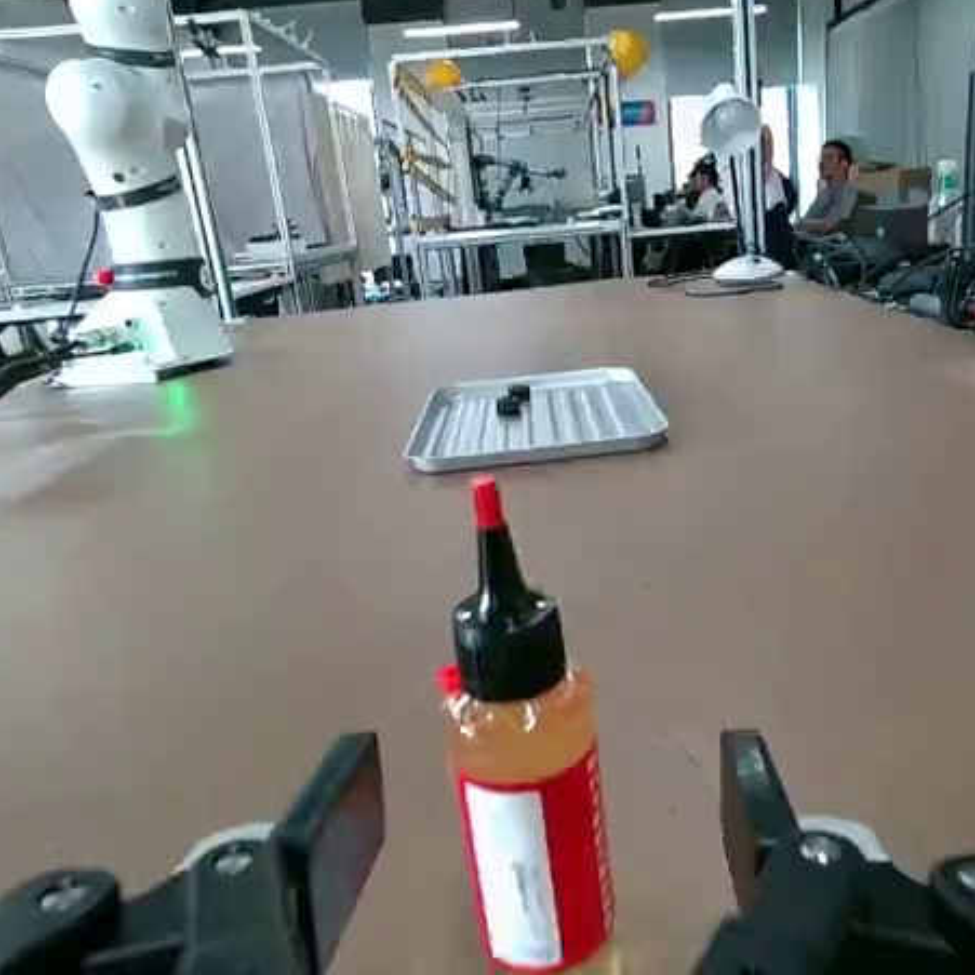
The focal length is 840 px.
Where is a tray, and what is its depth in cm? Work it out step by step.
Pixel: (586, 411)
Opposite edges: (411, 432), (656, 405)
Apparent size = sqrt((656 - 411)^2 + (432 - 405)^2) = 246 px
True size ≈ 20.3 cm
Depth = focal length * true size / apparent size = 840 * 20.3 / 246 = 69.3 cm
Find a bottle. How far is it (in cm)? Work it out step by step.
Pixel: (519, 710)
Opposite edges: (451, 733), (591, 719)
Apparent size = sqrt((591 - 451)^2 + (733 - 719)^2) = 141 px
True size ≈ 2.9 cm
Depth = focal length * true size / apparent size = 840 * 2.9 / 141 = 17.3 cm
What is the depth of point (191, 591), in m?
0.446
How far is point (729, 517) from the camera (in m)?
0.478
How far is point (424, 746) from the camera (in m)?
0.297
